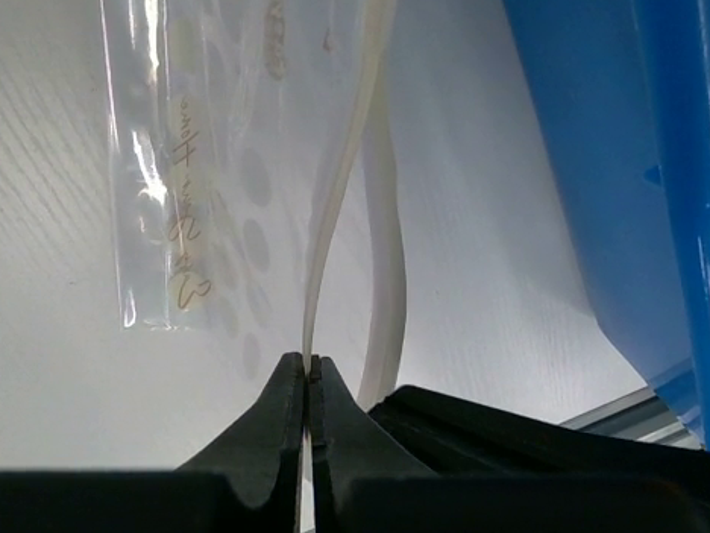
closer one? point (3, 25) / point (261, 44)
[A] point (3, 25)
[B] point (261, 44)
A
Tell me how far into the scene point (433, 248) sits, measured from the camera.
[A] 28.1 cm
[B] 58.9 cm
[C] 123.3 cm
[D] 258.3 cm
A
please estimate depth for point (208, 88)
[A] 10.5 cm
[B] 22.2 cm
[C] 99.9 cm
[D] 47.1 cm
B
Looking at this photo, is point (657, 266) or point (249, 184) farther from where the picture was taken?
[A] point (657, 266)
[B] point (249, 184)
B
From this vantage point, how far off is point (41, 141)?
[A] 10.5 cm
[B] 29.4 cm
[C] 14.8 cm
[D] 20.9 cm
D
I want to know how far point (208, 88) is from point (657, 266).
[A] 24.2 cm
[B] 16.9 cm
B
